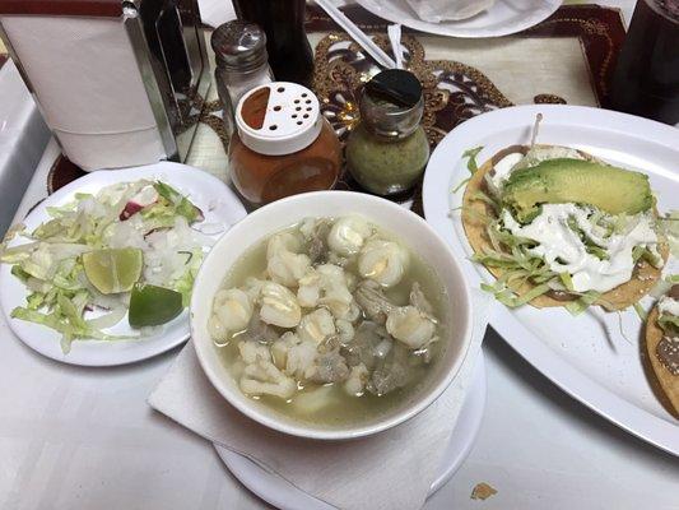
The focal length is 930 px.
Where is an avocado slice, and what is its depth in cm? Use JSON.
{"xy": [576, 188], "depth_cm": 63.1}
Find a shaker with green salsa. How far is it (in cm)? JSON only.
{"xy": [389, 134], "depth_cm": 60.8}
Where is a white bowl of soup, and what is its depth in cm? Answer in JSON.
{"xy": [331, 316], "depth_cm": 51.5}
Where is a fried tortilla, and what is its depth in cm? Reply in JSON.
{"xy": [521, 288], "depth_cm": 60.5}
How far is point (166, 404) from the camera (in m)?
0.524
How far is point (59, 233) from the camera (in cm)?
61.7
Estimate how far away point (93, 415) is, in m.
0.561
